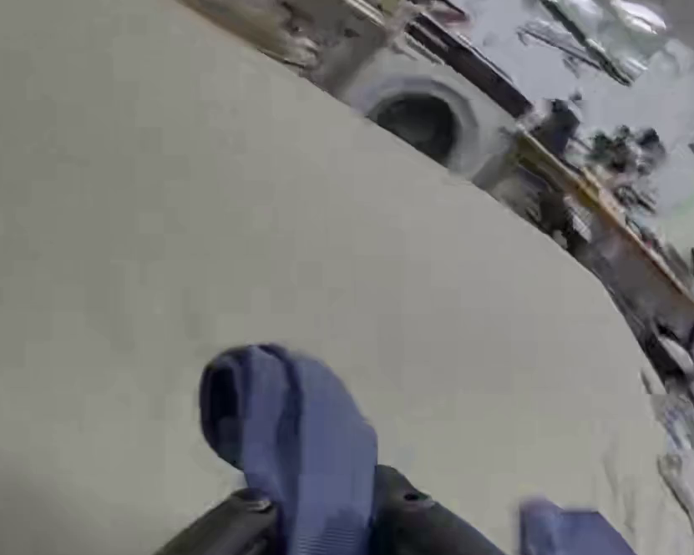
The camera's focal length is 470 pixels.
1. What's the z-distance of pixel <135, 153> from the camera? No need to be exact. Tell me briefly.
About 426 millimetres.
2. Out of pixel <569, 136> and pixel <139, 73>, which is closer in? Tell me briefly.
Going with pixel <139, 73>.
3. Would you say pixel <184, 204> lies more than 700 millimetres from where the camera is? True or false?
False.
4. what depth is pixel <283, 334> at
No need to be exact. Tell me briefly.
Close to 395 millimetres.
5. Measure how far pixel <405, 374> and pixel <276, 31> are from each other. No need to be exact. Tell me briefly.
Estimated: 1787 millimetres.
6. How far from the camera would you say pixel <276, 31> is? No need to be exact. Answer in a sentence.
That's 1805 millimetres.
